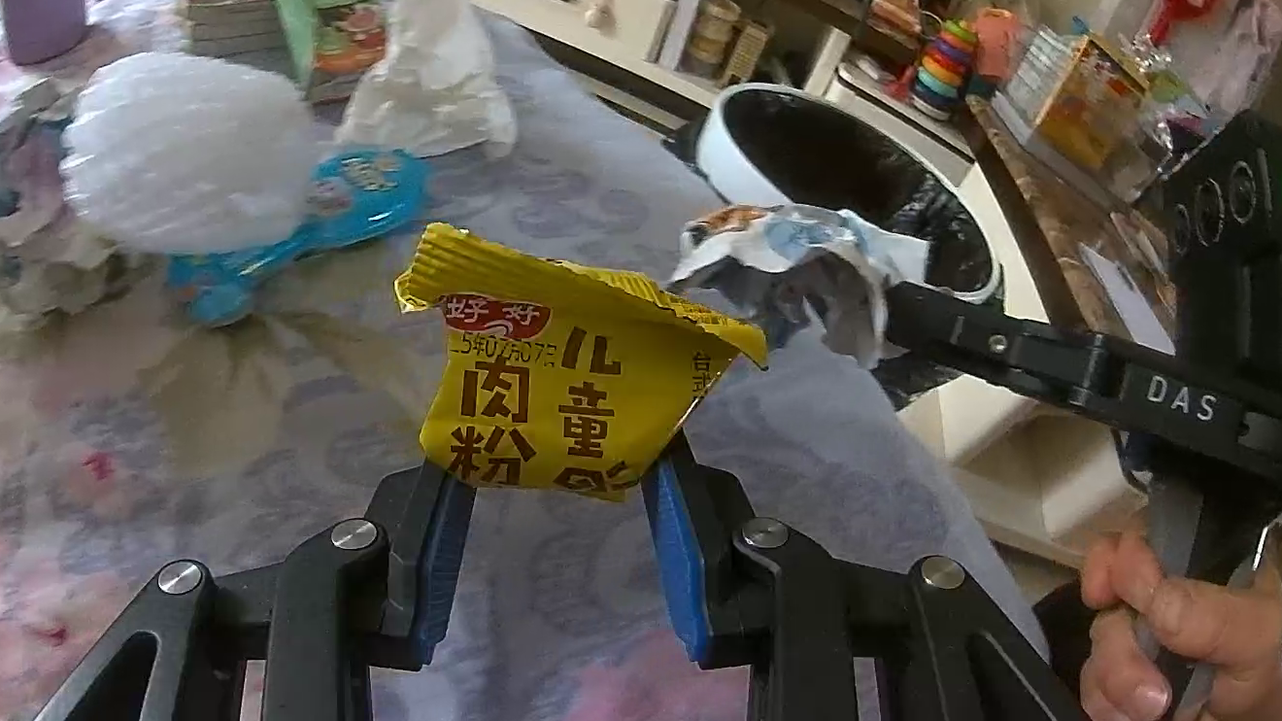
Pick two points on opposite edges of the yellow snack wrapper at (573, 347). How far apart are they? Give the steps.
Real size ~ 3.8 cm
Endpoints: (537, 488), (594, 267)
Size in pixels = sqrt((594 - 537)**2 + (488 - 267)**2) = 228 px
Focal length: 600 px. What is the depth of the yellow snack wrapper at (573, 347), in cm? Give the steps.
Distance from the camera = focal length * real size / size in pixels = 600 * 3.8 / 228 = 10.0 cm
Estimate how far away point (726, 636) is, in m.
0.065
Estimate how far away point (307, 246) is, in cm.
18.2
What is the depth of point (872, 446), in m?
0.198
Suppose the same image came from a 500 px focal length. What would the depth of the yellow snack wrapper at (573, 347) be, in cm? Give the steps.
Distance from the camera = focal length * real size / size in pixels = 500 * 3.8 / 228 = 8.3 cm
